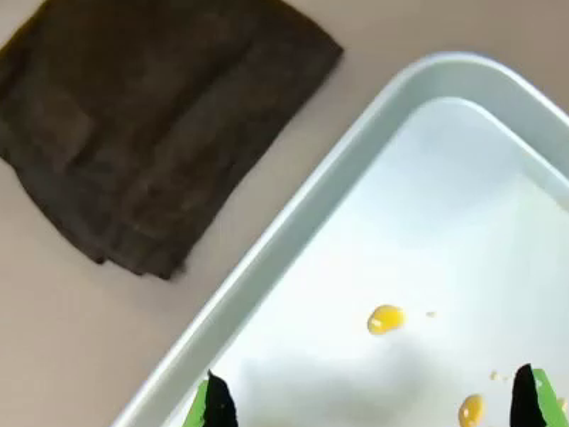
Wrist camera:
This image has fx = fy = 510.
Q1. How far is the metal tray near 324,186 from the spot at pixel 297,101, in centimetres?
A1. 5.5

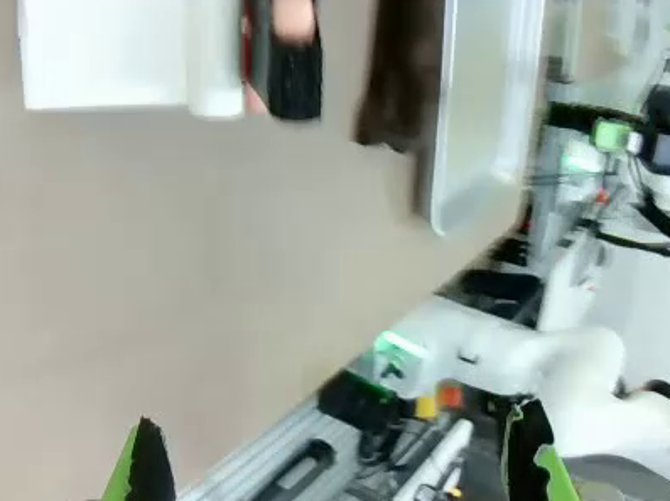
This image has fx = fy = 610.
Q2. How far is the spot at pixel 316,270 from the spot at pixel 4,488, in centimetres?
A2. 32.3

